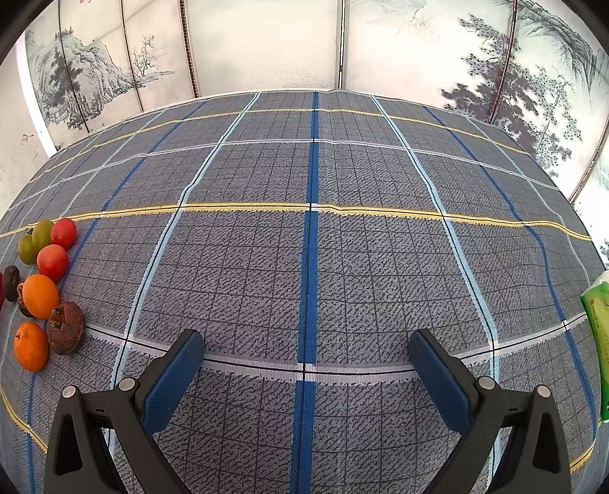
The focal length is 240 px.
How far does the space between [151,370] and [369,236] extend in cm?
13.7

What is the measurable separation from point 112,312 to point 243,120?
0.898ft

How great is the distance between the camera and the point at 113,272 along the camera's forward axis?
0.443 feet

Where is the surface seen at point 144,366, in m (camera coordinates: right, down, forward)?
(-0.085, 0.062, 0.097)

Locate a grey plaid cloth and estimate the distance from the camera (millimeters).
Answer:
(308, 250), 145 millimeters

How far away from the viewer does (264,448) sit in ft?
0.249

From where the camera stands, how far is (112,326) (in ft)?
0.359

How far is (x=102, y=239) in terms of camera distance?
0.513ft

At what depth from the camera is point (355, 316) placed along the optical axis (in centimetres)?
11.7

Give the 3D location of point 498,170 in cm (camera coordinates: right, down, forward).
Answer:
(25.0, -10.4, 22.9)

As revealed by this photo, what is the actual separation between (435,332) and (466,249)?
0.073 metres

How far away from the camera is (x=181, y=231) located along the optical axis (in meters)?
0.157

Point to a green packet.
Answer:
[606, 341]

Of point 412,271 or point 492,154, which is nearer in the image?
point 412,271

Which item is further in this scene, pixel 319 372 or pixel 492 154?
pixel 492 154

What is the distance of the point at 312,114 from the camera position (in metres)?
0.294

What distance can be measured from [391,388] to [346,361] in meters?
0.025

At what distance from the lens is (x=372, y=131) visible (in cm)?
25.9
